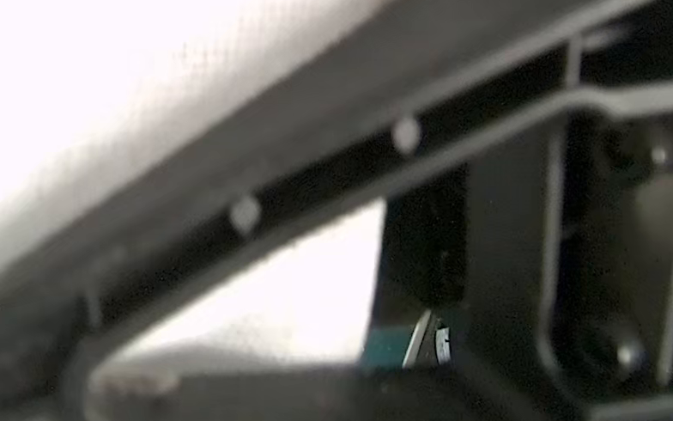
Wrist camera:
In three-dimensional space, how far apart are the surface at (236, 405) and the surface at (221, 400), in centimetres? Answer in a sentence. -> They're about 0.2 cm apart.
what is distance between the surface at (243, 401) and the surface at (336, 411)
Measure in centimetres. Answer in a sentence. -> That's roughly 1.1 cm.
Checking: how far is the surface at (221, 400) from my camera right now, in centimetres? Tell me briefly. -> Looks like 6.8 cm.
How far away from the viewer does the surface at (243, 401) sit, in centimetres? Tell me briefly. -> About 6.9 cm.
For this image, determine the depth of the surface at (336, 411). Measure in centimetres. Tell me briefly. -> 7.0 cm, roughly.
Find the distance between the surface at (236, 405) and the camera. Measure in centimetres. Tell me briefly. -> 6.8 cm, roughly.
